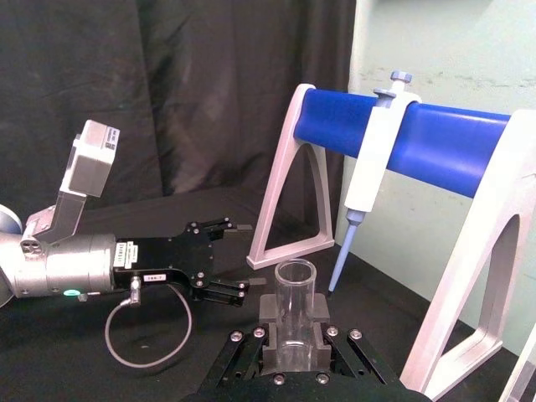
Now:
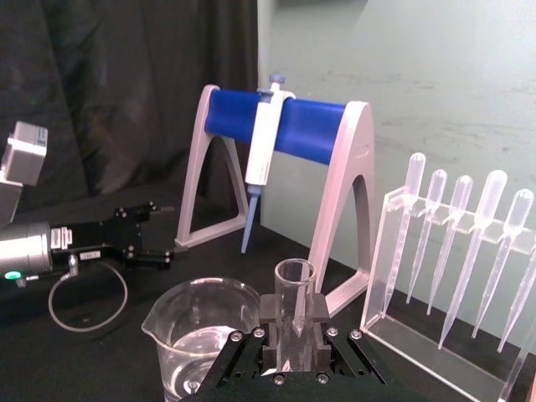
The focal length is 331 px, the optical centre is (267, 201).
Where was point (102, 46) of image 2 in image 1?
[189, 41]
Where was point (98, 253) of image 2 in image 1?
[163, 276]
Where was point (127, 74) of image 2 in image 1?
[211, 71]
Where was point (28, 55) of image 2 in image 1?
[117, 50]
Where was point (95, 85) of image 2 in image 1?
[179, 82]
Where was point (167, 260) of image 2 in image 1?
[241, 293]
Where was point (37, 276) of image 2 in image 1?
[98, 292]
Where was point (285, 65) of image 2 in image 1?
[382, 65]
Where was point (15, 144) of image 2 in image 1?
[80, 148]
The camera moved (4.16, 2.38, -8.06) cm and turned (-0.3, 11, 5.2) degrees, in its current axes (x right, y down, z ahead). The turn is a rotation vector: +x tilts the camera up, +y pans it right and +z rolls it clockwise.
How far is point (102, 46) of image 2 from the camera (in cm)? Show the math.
Match in image 1: (189, 41)
Lens distortion: small
Without the rotation = (189, 41) rotated by (0.3, -11, -5.2) degrees = (102, 39)
Shift in y = 39 − 46 = -7 px, too small to triangulate
Depth by eye ≈ 70.4 cm
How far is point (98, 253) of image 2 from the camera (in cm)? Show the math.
Match in image 1: (163, 276)
Lens distortion: small
Without the rotation = (163, 276) rotated by (0.3, -11, -5.2) degrees = (96, 293)
Shift in y = 293 − 253 = 40 px
Pixels from centre = 293 − 201 = 92 px
Depth = (focal length × move down − pixels from centre × move ahead) ÷ shift = (331 × 2.38 − 92 × (-8.06)) ÷ 40 = (787.78 − (-741.52)) ÷ 40 = 1529.3 ÷ 40 = 38.2 cm
